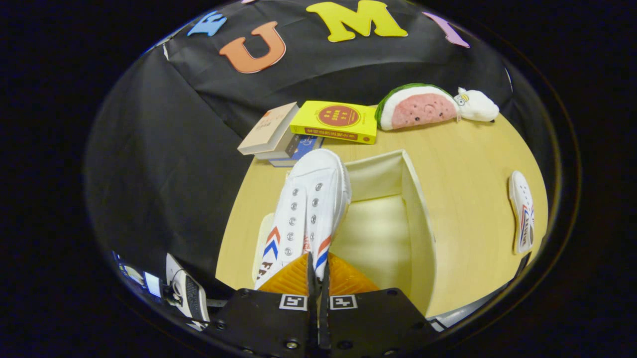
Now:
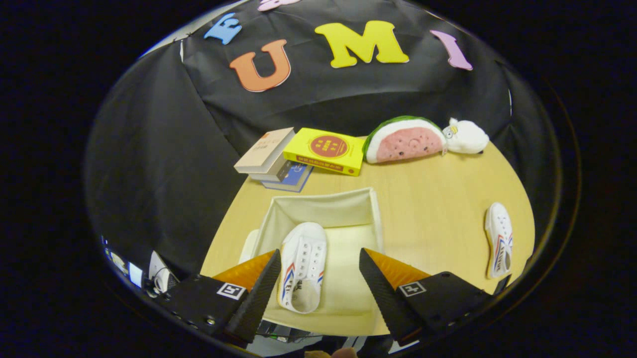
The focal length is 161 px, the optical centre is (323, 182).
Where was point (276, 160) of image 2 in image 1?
[282, 136]
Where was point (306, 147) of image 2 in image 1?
[315, 119]
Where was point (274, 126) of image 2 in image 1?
[275, 104]
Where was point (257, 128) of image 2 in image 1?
[256, 108]
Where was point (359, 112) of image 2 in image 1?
[364, 82]
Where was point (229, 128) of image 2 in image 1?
[227, 113]
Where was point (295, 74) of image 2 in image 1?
[291, 51]
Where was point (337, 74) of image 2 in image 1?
[336, 47]
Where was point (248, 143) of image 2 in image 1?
[250, 125]
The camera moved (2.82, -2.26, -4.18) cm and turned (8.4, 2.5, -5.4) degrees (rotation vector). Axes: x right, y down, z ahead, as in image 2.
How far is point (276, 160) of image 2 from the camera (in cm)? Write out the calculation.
In image 1: (282, 136)
Lens distortion: too large to triangulate
Depth by eye ≈ 53.2 cm
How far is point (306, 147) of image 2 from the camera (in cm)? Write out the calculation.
In image 1: (315, 119)
Lens distortion: too large to triangulate
Depth by eye ≈ 53.0 cm
